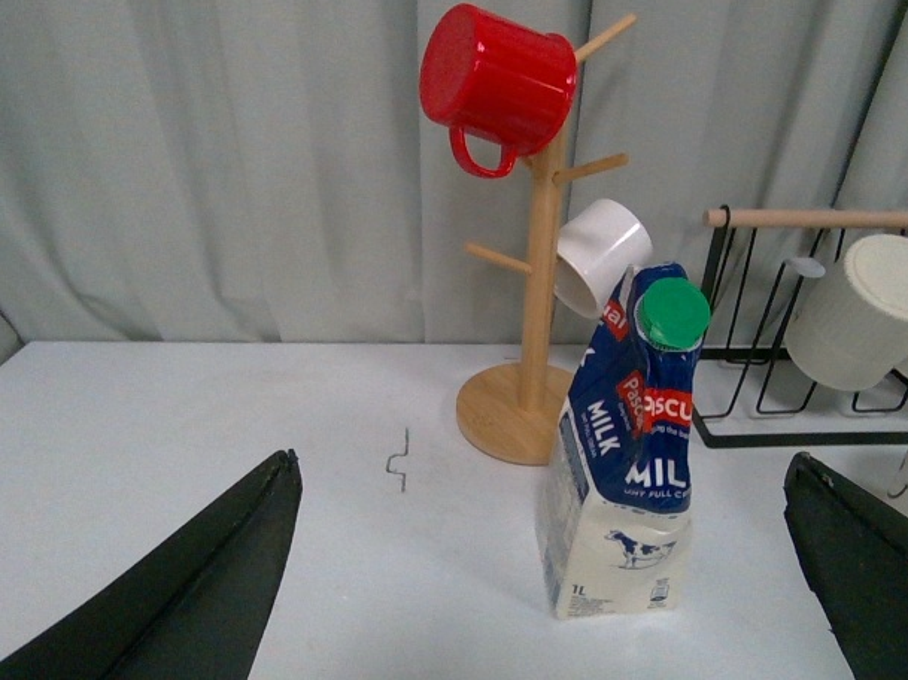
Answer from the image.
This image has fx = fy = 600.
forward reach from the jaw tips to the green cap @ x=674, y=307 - 15.0 centimetres.
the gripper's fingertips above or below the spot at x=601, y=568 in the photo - Above.
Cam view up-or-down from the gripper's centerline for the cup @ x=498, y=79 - Up.
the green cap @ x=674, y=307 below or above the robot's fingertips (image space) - Above.
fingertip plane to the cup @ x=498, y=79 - 26.4 centimetres.
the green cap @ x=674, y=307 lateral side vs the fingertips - Right.
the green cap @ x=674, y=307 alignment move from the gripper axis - Right by 7.7 centimetres, down by 5.0 centimetres.
